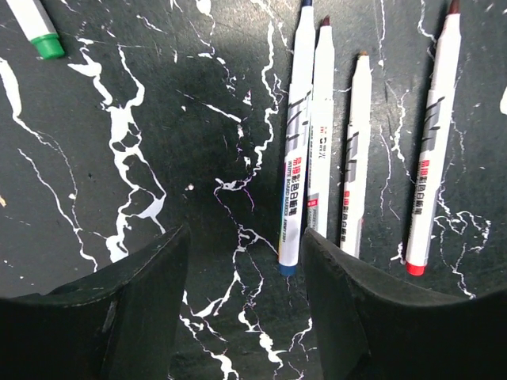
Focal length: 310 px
How far to go forward till I'm level with the green cap at pixel (x=48, y=45)?
A. 4 centimeters
B. 2 centimeters
Answer: A. 4 centimeters
The white pen at pixel (x=440, y=95): how far in front of the fingers, along the direction the hand points? Give it in cm. No need to be exact.
Answer: 4 centimeters
Does the ray from the fingers go within 5 centimeters of the white pen at pixel (x=440, y=95)?
A. Yes
B. No
Answer: B. No
In a straight line, how far is the red cap at pixel (x=416, y=271) from the fingertips?
A. 7 centimeters
B. 14 centimeters
C. 10 centimeters
Answer: C. 10 centimeters
Could you work out how far sideways the hand must move to line up with the green cap at pixel (x=48, y=45)?
A. left 8 centimeters
B. right 8 centimeters
Answer: A. left 8 centimeters
